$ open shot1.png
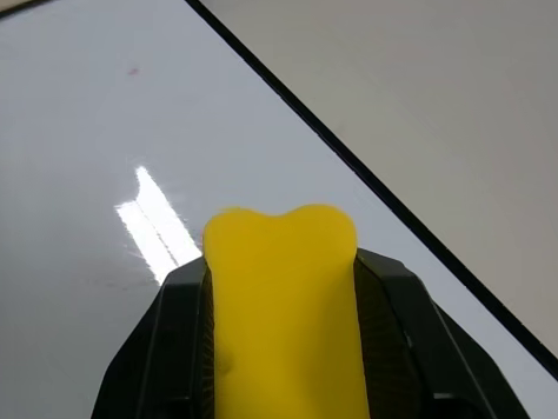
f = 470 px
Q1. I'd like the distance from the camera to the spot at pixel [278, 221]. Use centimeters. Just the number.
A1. 10.1

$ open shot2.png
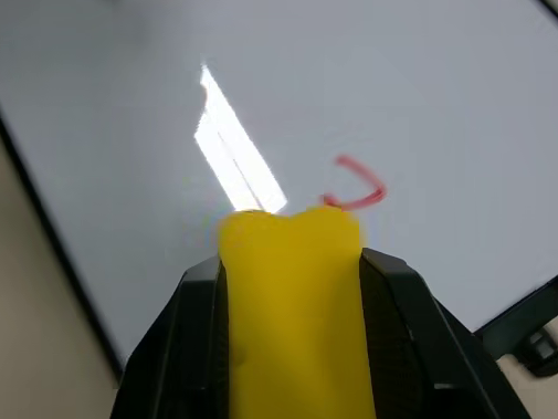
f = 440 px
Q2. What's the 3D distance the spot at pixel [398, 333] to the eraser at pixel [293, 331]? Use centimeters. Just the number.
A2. 2.2

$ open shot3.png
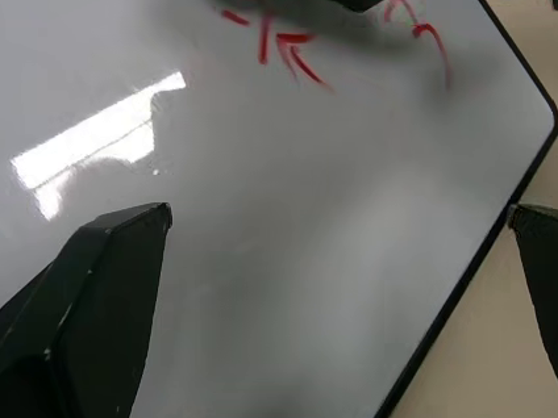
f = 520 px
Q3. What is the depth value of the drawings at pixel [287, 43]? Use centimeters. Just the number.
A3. 17.0

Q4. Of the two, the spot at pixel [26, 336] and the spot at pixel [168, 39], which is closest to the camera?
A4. spot at pixel [26, 336]

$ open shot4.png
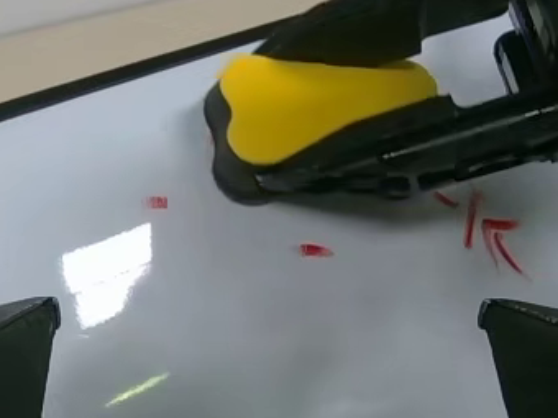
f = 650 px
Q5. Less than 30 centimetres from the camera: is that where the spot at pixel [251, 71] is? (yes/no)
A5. Yes.

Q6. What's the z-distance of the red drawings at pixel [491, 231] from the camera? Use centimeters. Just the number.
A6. 18.6

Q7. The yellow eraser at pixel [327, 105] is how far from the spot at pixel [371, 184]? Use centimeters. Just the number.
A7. 2.1

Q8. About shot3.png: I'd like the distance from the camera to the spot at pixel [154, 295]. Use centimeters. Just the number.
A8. 9.8

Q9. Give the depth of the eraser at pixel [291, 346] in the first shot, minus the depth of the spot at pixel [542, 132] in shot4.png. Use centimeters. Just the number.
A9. -6.6

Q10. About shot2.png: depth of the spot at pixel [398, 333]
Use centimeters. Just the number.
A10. 7.0

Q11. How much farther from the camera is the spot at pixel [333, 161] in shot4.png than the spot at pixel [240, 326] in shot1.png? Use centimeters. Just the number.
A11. 6.4

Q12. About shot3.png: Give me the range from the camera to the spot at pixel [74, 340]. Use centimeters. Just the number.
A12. 6.5

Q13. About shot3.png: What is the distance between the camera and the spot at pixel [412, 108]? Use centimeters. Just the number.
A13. 18.8

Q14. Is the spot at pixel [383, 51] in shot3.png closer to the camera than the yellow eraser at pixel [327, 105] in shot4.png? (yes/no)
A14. No.

